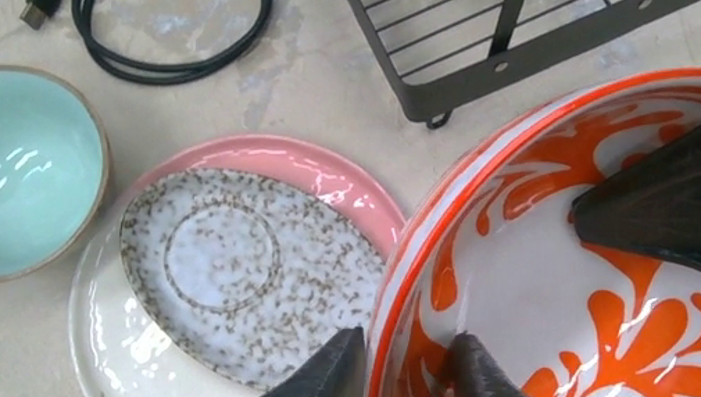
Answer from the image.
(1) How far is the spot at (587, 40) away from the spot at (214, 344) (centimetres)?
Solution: 28.8 cm.
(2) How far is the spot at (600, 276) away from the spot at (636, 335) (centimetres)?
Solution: 2.1 cm.
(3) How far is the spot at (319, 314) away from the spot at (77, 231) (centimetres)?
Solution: 13.6 cm.
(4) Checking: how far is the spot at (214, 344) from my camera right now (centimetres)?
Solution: 35.4 cm.
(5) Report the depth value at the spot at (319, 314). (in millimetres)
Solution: 354 mm.
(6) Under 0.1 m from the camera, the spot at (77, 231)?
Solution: No.
